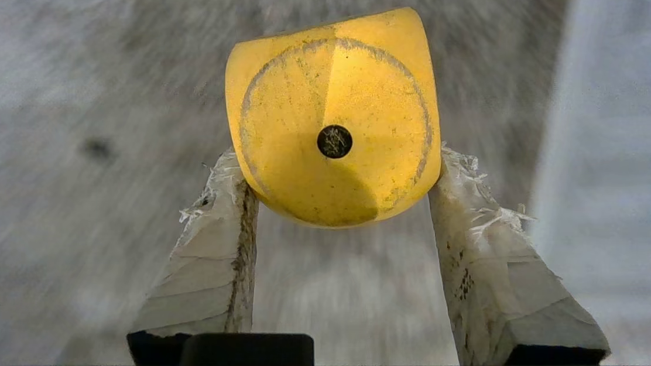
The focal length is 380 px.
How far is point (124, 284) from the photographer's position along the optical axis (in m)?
0.225

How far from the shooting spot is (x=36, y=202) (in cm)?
20.2

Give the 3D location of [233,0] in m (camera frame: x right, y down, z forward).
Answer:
(-0.037, -0.073, 0.149)

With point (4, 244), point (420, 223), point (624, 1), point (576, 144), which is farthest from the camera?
point (4, 244)

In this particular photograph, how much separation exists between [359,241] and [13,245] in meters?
0.205

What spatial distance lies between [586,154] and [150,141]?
19.8 centimetres

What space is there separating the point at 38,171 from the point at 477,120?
0.221 meters

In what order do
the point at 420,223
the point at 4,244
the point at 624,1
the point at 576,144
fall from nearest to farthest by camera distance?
the point at 624,1
the point at 576,144
the point at 420,223
the point at 4,244

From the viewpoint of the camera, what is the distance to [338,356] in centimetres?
23.9

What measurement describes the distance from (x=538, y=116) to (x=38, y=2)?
21.8 cm

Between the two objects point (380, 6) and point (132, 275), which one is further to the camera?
point (132, 275)

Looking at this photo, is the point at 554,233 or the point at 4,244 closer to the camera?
the point at 554,233

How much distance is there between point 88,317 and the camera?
0.793 feet

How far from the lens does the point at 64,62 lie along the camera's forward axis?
0.540 ft

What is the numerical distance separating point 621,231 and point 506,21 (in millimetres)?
115

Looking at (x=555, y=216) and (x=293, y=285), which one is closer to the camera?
(x=555, y=216)

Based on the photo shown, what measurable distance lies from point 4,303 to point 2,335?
0.035 m

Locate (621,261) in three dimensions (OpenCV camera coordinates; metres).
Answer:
(0.145, 0.038, 0.189)

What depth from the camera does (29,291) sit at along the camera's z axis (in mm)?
235

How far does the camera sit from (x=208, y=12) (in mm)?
151

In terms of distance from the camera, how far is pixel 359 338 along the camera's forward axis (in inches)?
9.04

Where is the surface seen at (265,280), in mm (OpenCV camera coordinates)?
(-34, 56, 215)

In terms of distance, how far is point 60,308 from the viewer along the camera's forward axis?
24.0 centimetres
